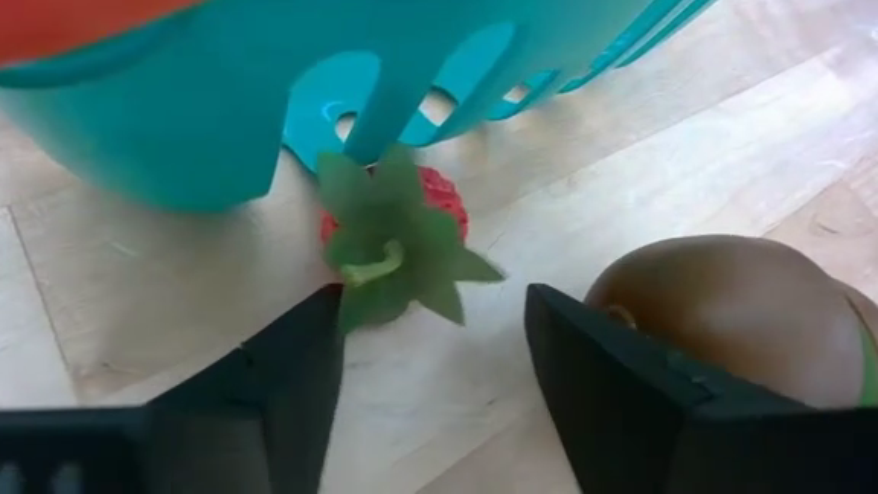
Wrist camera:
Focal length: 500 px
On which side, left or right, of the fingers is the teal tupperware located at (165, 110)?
Left.
